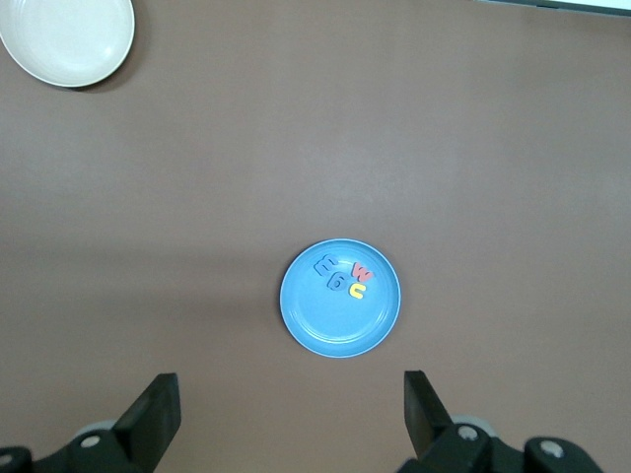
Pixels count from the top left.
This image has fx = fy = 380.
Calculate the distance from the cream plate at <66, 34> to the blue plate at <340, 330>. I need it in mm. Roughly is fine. 642 millimetres
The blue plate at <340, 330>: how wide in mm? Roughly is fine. 198 millimetres
